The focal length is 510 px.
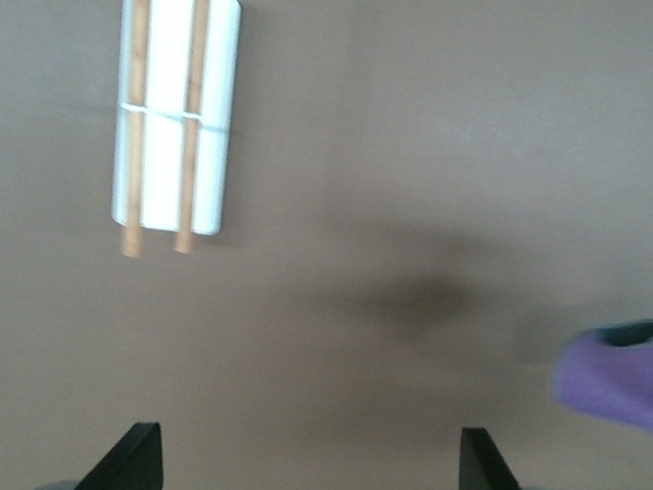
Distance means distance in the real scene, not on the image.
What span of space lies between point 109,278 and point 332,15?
36.9 cm

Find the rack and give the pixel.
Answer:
[175, 110]

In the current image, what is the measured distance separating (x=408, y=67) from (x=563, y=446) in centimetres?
57.2

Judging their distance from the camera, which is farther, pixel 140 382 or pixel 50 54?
pixel 140 382

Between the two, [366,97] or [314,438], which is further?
[314,438]

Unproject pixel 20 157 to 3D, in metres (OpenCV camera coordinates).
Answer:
(-0.307, -0.087, 0.518)

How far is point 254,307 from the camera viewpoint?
59.1cm

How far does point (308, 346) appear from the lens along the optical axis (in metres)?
0.61

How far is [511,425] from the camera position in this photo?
0.69 metres

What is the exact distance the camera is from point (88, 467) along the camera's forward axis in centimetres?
60.1

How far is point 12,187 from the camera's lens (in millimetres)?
522

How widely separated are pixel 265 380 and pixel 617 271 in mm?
485

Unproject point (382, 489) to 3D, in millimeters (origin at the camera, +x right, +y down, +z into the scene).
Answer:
(76, 335, 677)

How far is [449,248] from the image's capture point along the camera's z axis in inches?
24.21

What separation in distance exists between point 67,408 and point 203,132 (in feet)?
1.16

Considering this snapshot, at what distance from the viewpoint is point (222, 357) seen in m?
0.60

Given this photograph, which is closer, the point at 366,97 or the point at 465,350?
the point at 366,97

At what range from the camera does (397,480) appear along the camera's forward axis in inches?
26.67
